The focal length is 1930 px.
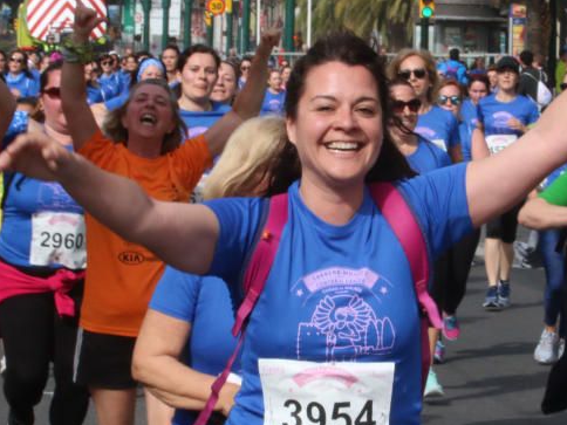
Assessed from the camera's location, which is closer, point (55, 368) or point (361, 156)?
point (361, 156)

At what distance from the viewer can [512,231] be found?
14066 millimetres

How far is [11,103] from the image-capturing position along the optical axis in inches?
252

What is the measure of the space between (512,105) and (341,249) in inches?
466

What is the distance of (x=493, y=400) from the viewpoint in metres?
10.2

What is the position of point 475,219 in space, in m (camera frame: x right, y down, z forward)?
(0.38, 0.01, 3.87)

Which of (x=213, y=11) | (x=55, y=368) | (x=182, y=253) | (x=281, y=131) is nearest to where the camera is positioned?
(x=182, y=253)

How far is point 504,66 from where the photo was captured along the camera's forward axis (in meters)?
15.4

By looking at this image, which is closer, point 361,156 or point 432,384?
point 361,156

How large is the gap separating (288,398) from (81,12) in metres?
1.73

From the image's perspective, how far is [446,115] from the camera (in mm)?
11861

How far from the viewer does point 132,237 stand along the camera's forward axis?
360 centimetres

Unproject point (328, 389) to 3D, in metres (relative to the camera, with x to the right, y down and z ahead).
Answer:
(0.09, 0.34, 3.69)

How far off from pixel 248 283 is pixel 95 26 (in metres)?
1.70

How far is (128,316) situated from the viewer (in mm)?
6548

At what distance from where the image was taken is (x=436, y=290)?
33.7ft

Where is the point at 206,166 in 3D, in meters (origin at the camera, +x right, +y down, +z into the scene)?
(-0.28, -0.17, 7.04)

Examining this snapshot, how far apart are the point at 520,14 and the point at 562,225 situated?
2744 centimetres

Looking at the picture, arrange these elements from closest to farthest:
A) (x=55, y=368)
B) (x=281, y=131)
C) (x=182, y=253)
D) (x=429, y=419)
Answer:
(x=182, y=253) → (x=281, y=131) → (x=55, y=368) → (x=429, y=419)

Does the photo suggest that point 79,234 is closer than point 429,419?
Yes

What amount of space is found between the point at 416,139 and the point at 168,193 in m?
2.97

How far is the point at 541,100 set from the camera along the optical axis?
22.6 meters

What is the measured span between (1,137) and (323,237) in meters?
3.22
